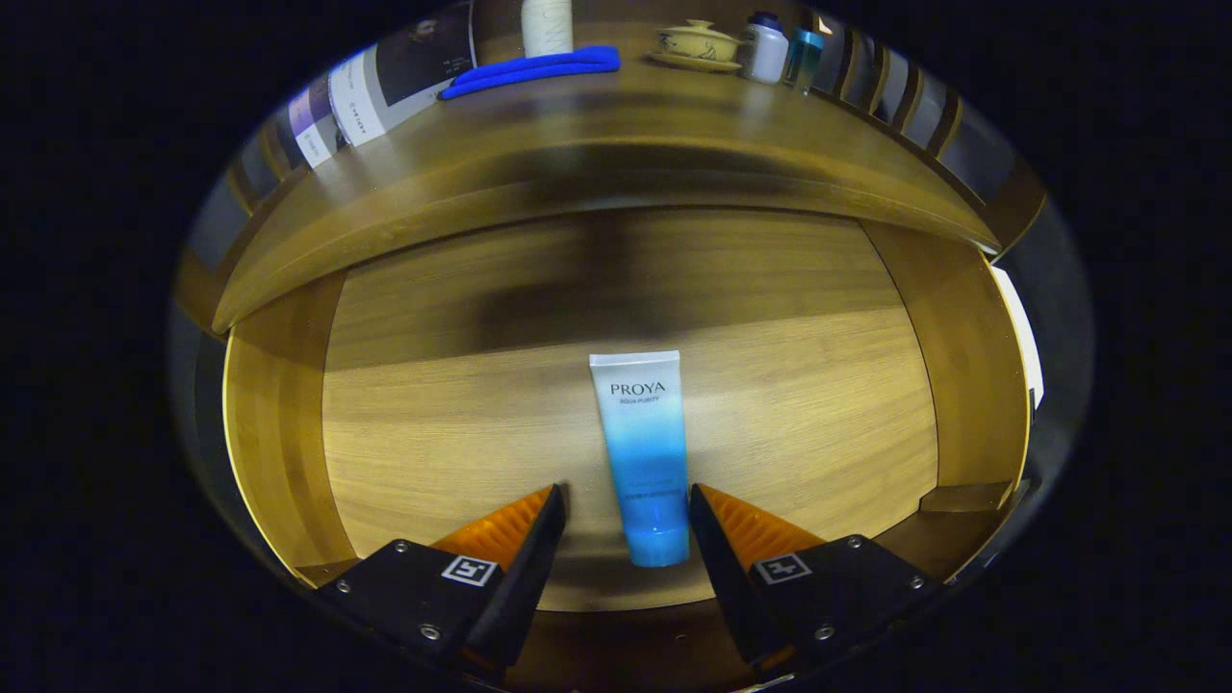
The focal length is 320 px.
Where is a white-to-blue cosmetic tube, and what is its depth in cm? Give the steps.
Position in the image: (643, 453)
Opposite edges: (609, 463), (687, 456)
Apparent size = sqrt((687 - 609)**2 + (463 - 456)**2) = 78 px
True size ~ 3.7 cm
Distance = focal length * true size / apparent size = 320 * 3.7 / 78 = 15.2 cm
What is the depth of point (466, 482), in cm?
14.9
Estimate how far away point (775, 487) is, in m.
0.150
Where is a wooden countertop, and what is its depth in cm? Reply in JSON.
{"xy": [616, 125], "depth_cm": 8.0}
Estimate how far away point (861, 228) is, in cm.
20.3
